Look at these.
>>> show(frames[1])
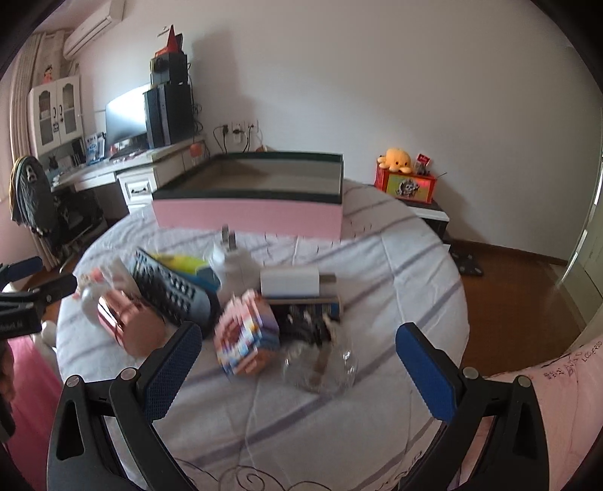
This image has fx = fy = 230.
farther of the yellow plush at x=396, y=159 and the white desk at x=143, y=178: yellow plush
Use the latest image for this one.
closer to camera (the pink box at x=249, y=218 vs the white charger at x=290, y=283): white charger
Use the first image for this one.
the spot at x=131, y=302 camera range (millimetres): 146
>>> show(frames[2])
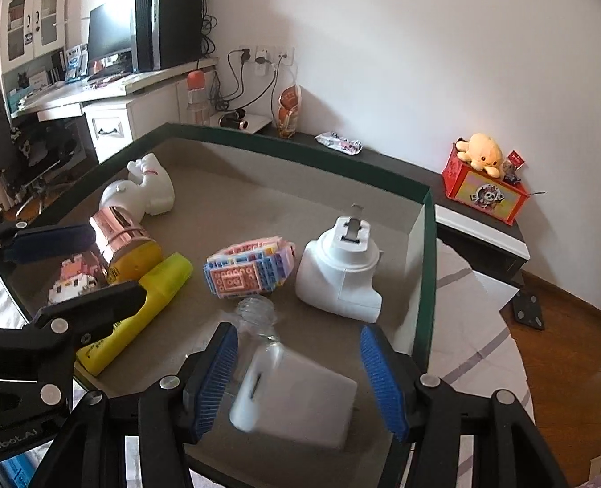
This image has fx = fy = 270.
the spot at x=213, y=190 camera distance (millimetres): 259
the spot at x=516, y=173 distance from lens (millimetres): 913
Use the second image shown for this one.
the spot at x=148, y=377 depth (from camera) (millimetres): 130
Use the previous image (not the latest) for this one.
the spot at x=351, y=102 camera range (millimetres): 1087
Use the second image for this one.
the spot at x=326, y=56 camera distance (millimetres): 916
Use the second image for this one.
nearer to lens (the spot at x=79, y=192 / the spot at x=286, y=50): spot at x=79, y=192
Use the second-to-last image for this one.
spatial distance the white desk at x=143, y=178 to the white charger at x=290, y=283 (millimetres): 1143
